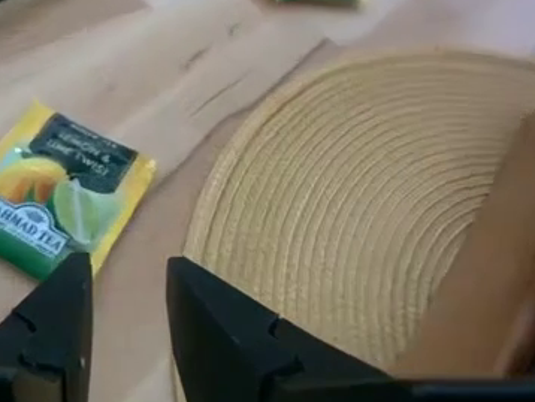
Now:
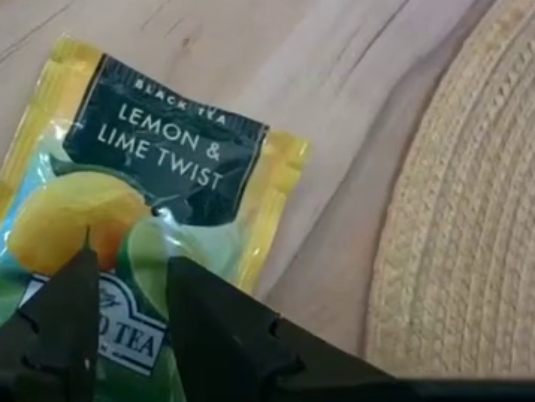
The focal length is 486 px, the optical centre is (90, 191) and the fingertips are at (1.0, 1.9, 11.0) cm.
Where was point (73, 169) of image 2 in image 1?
[31, 156]
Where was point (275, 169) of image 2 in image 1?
[139, 172]
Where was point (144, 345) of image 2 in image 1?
[54, 244]
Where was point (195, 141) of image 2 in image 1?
[97, 152]
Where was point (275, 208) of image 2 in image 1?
[139, 190]
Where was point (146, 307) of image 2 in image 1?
[59, 226]
